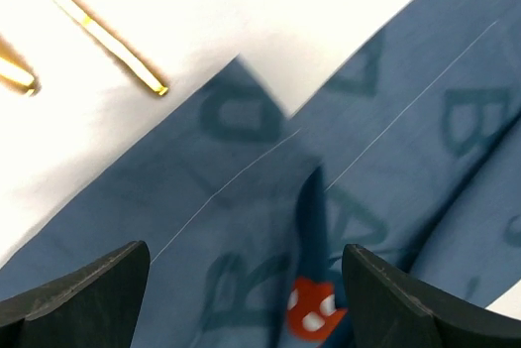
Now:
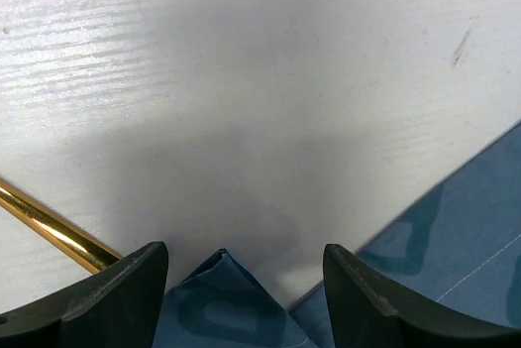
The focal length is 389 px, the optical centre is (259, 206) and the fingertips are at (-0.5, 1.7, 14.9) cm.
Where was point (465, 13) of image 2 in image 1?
out of view
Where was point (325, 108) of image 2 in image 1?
out of view
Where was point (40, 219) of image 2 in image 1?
[92, 25]
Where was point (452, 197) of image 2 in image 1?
[392, 36]
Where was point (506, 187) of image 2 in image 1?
[428, 31]
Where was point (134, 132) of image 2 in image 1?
out of view
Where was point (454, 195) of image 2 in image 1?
[393, 35]
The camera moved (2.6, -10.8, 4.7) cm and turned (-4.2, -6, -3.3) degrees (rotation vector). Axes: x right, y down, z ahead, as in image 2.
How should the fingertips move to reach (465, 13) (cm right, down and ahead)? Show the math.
Same point in image 1: out of view, so can't triangulate
Depth ≈ 13.7 cm
Right of the camera ≈ 7.4 cm
Down from the camera ≈ -6.9 cm
From the fingertips = (right, down, depth) − fingertips = (7.4, -6.9, 13.7) − (-0.5, 1.7, 14.9) = (7.9, -8.6, -1.2) cm
Would closing now pinch that exact spot? no
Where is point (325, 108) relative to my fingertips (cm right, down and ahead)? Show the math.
Same point in image 1: out of view, so can't triangulate
Depth ≈ 14.0 cm
Right of the camera = (x − centre x) × depth ÷ focal length = (325 − 259) × 14.0 ÷ 389 = 2.4 cm
Down from the camera = (y − centre y) × depth ÷ focal length = (108 − 206) × 14.0 ÷ 389 = -3.5 cm
From the fingertips = (right, down, depth) − fingertips = (2.4, -3.5, 14.0) − (-0.5, 1.7, 14.9) = (2.9, -5.2, -0.9) cm
Would closing now pinch that exact spot? no
